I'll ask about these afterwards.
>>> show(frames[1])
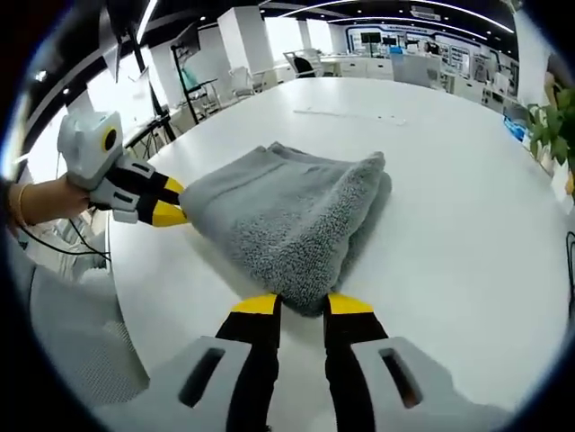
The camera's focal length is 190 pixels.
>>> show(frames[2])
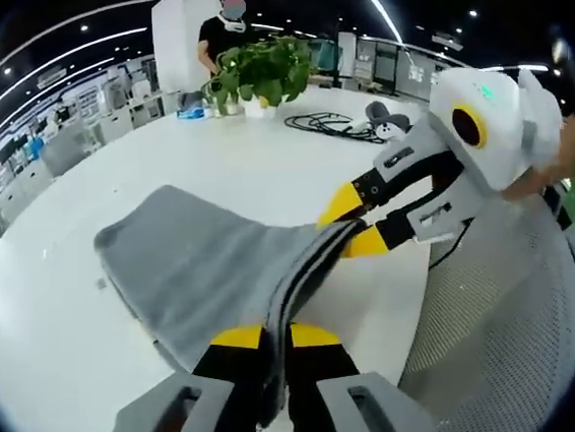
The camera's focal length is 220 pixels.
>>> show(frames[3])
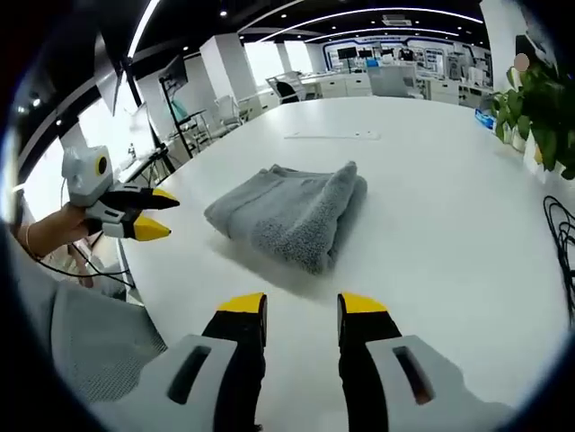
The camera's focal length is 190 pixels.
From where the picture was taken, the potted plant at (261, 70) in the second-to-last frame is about 54 cm away.
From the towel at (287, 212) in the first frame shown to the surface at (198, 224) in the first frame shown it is 9 cm.
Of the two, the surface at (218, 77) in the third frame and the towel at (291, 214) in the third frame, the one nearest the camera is the towel at (291, 214) in the third frame.
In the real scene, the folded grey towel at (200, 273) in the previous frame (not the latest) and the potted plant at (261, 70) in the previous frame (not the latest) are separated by 60 cm, point to point.
